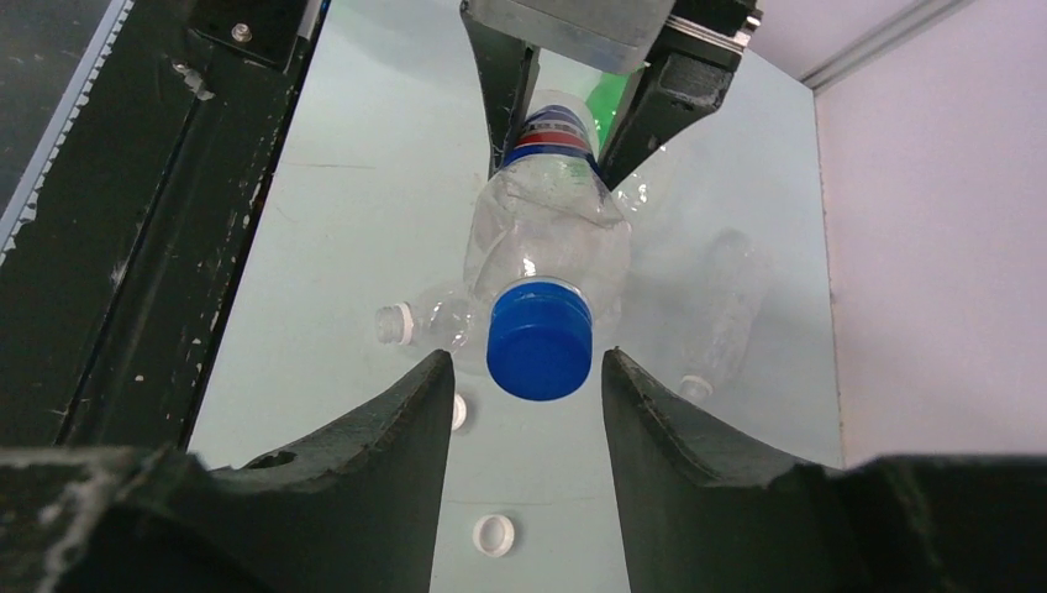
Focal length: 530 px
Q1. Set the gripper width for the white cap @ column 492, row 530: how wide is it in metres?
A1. 0.033 m

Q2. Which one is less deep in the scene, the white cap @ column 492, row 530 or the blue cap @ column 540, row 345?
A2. the blue cap

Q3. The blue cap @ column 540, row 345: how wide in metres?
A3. 0.028 m

